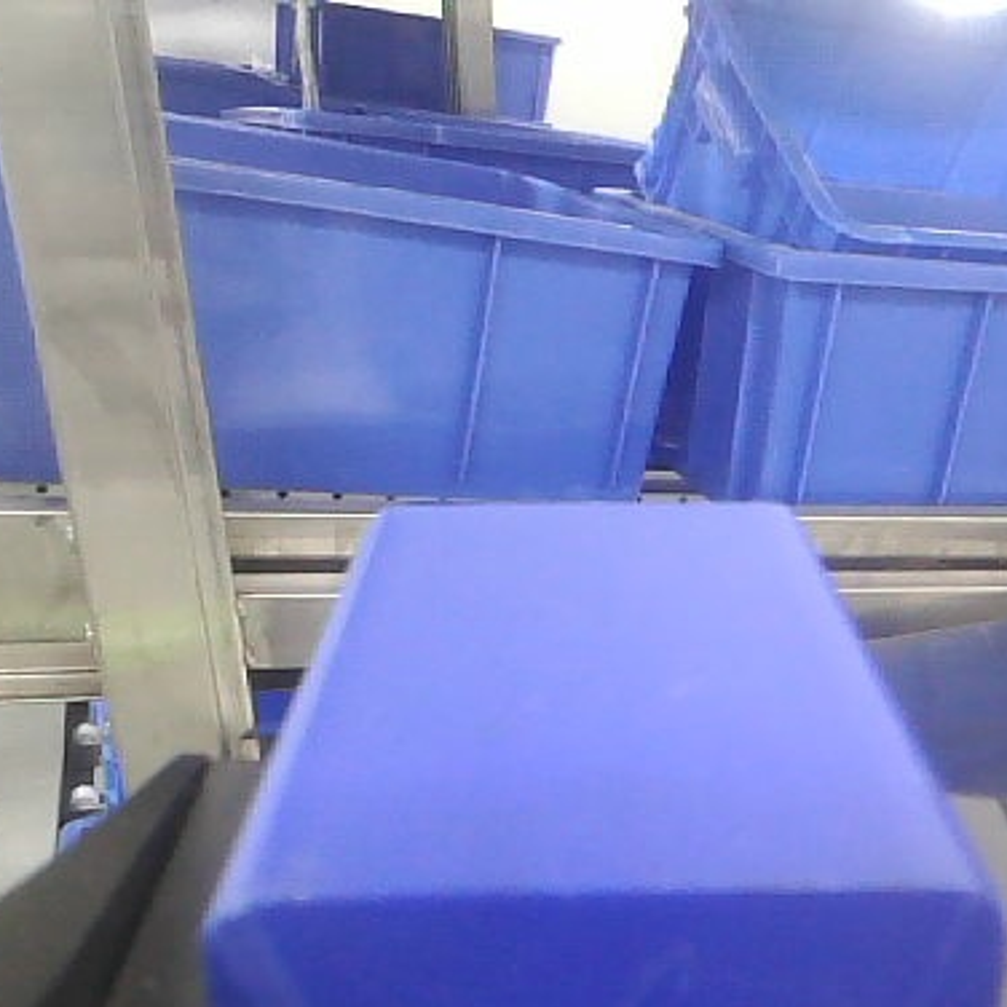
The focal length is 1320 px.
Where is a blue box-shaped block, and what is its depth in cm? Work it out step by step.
Position in the image: (606, 911)
Edges: (218, 894), (994, 894)
Size in pixels = 994 - 218 = 776 px
True size ≈ 3.9 cm
Depth = focal length × true size / size in pixels = 1320 × 3.9 / 776 = 6.6 cm
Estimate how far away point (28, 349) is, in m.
0.646
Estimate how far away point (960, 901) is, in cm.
6.6
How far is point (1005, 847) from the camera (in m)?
0.098
